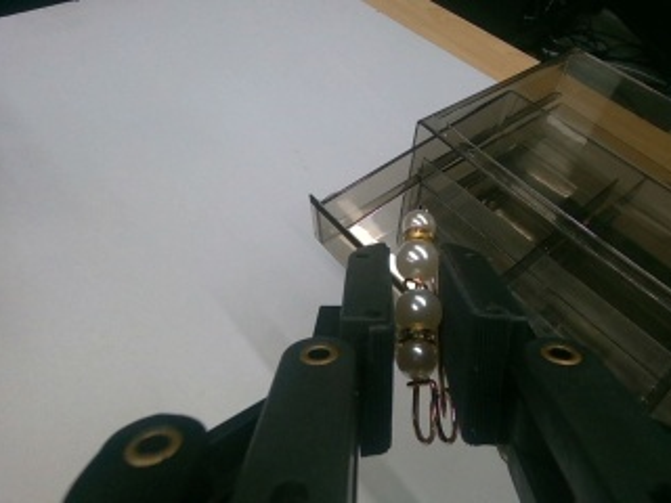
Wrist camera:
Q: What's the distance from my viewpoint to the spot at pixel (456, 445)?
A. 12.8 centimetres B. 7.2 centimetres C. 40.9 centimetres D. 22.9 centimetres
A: D.
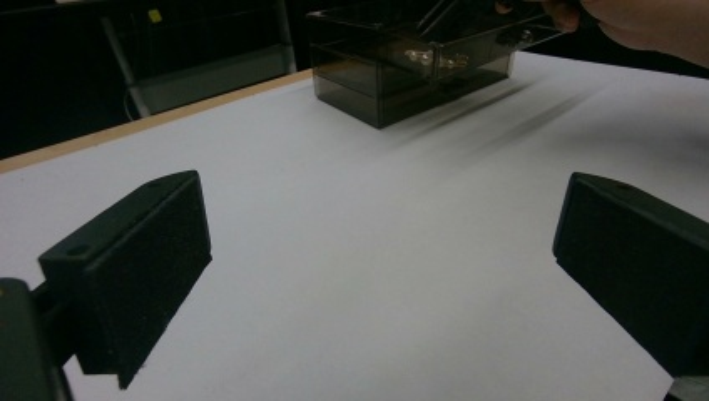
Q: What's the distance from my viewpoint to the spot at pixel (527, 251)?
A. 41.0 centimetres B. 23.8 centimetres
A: B.
